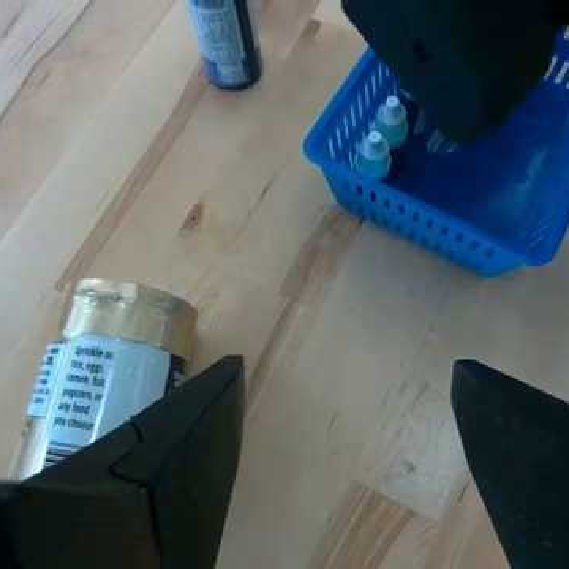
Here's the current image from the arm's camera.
Between the gold-lidded tin at (114,362) and the blue bottle at (244,57), the end effector is closest to the gold-lidded tin.
The alignment correction needed for the blue perforated tray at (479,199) in the gripper's frame is 8.2 centimeters to the right and 0.8 centimeters up.
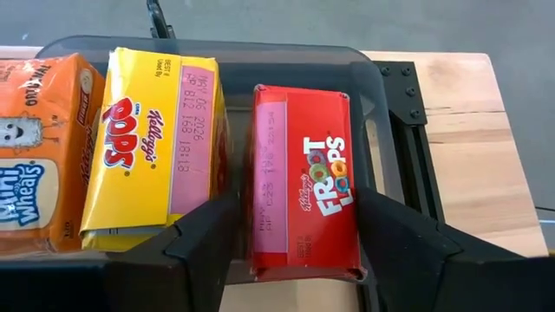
The alignment correction needed for the orange carton at (50,87) in the gripper's frame is 9.0 centimeters to the left and 4.4 centimeters up.
